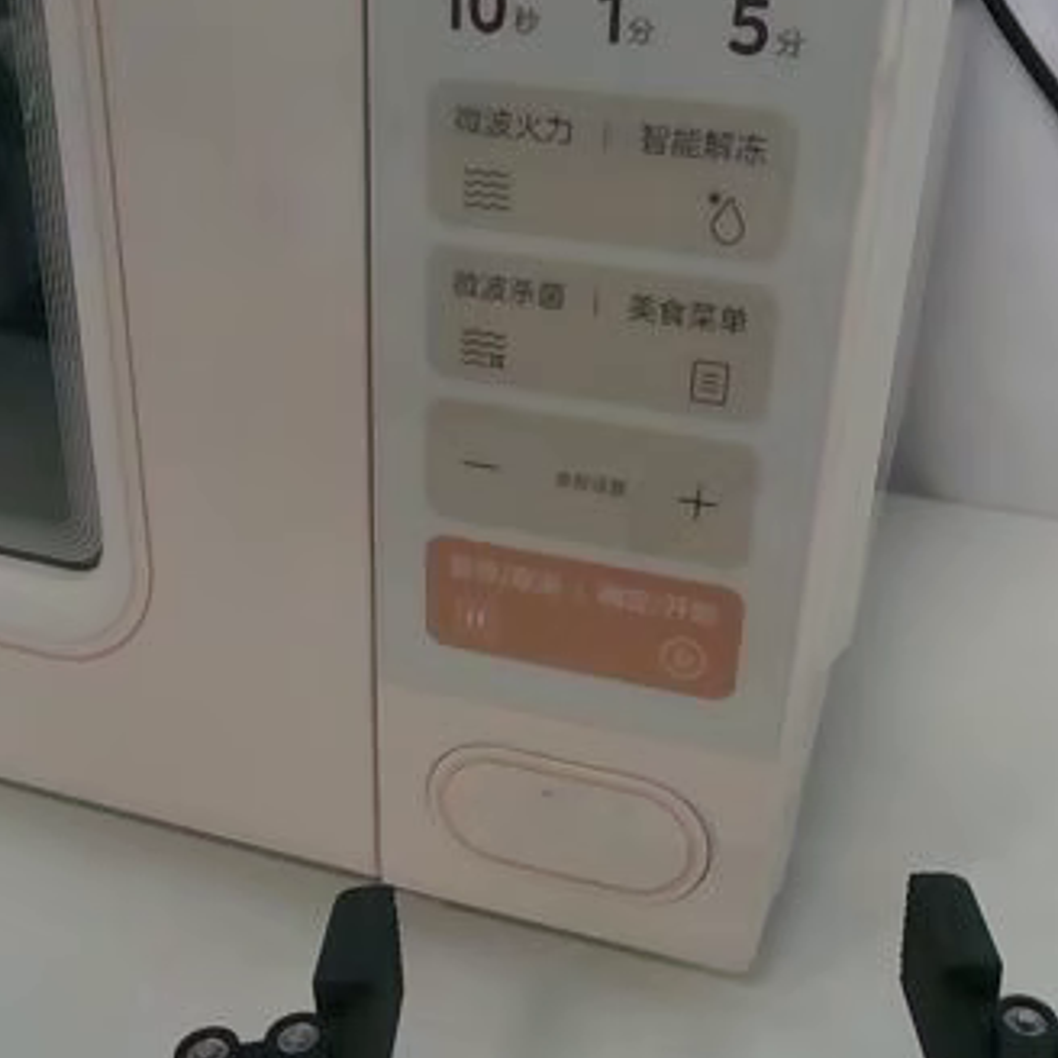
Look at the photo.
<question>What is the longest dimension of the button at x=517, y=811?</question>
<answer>About 58mm.</answer>
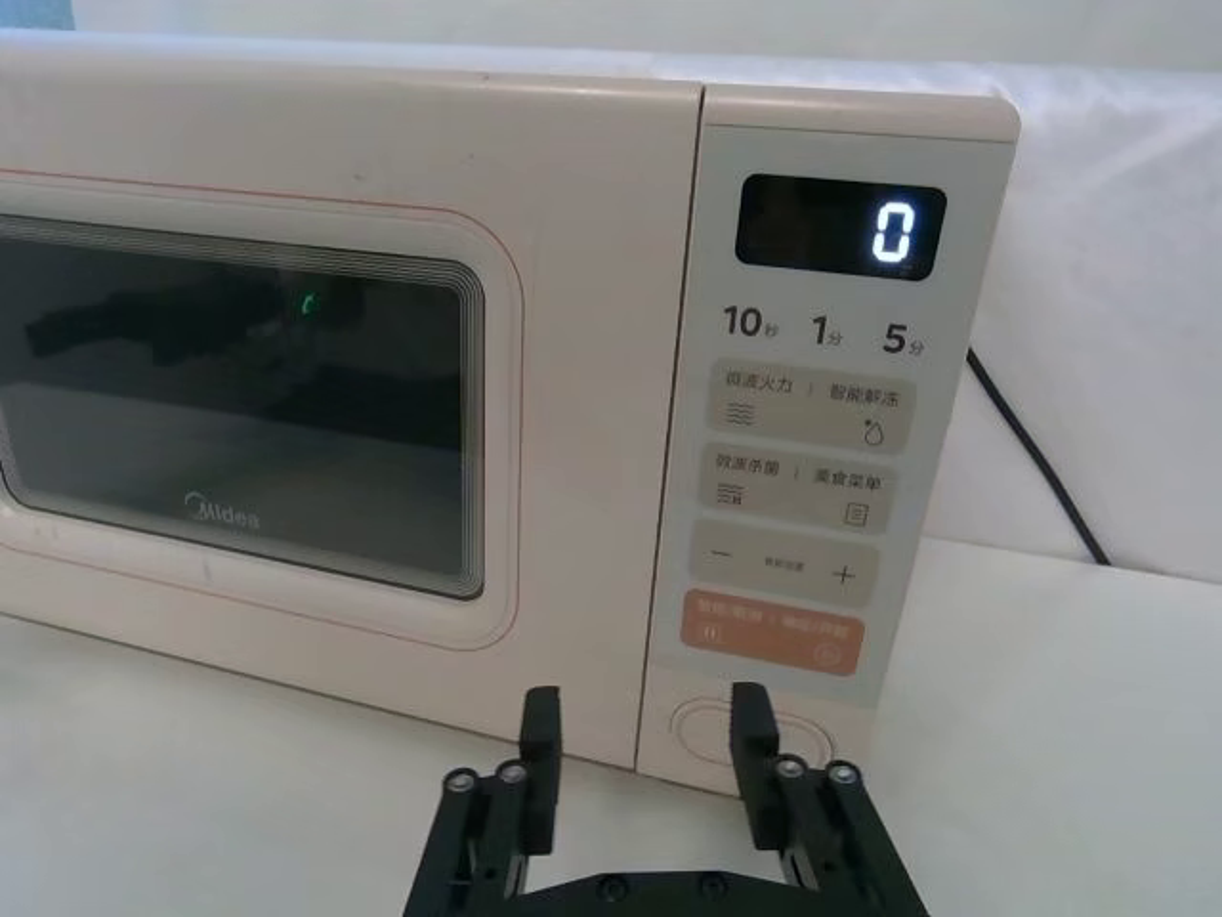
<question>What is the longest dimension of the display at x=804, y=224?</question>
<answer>About 53mm.</answer>
